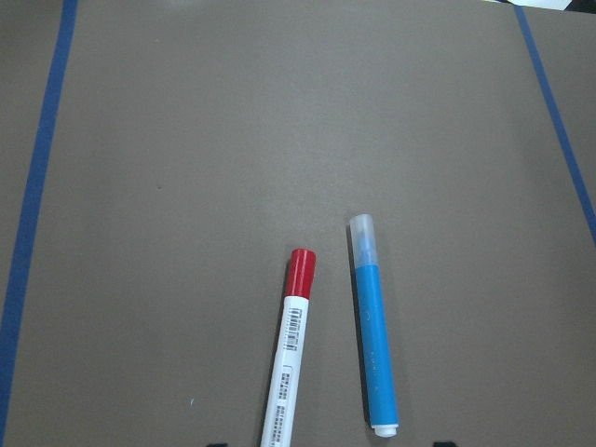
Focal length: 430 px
Along the camera's viewing axis, the spot at (550,165) is 13.9 inches out.
Along the camera's viewing axis, the spot at (178,153) is 11.6 inches out.
Along the camera's viewing axis, the spot at (367,118) is 13.3 inches out.
Along the camera's viewing axis, the spot at (175,319) is 9.9 inches out.
Along the camera's viewing axis, the spot at (120,403) is 9.0 inches out.
